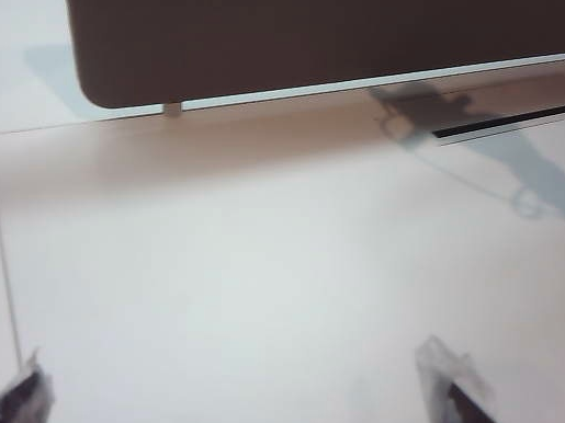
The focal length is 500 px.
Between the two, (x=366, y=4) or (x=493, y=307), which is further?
(x=366, y=4)

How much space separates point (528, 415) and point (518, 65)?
26.54 inches

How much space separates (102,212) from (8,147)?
0.14m

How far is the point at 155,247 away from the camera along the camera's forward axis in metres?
0.45

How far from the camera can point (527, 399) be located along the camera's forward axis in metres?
0.40

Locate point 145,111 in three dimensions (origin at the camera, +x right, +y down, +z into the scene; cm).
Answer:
(-16.6, -12.2, 60.1)

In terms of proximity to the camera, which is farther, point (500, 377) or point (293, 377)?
point (500, 377)

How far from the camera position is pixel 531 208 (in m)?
0.58

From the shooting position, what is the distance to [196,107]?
0.62 meters

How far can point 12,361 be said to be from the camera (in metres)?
0.36

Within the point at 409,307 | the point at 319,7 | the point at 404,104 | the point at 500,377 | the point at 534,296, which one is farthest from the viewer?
the point at 404,104

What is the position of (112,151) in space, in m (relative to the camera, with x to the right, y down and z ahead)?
(-0.184, -0.065, 0.538)

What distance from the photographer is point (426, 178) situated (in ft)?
1.94

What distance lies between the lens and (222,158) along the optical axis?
0.56 meters

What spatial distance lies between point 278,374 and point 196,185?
0.22 m

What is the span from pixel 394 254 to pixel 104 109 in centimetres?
37.5

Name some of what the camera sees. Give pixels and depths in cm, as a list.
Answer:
- dark strip (517, 119): 72.9 cm
- bare white table (252, 256): 46.3 cm

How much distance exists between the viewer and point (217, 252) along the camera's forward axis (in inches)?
18.09
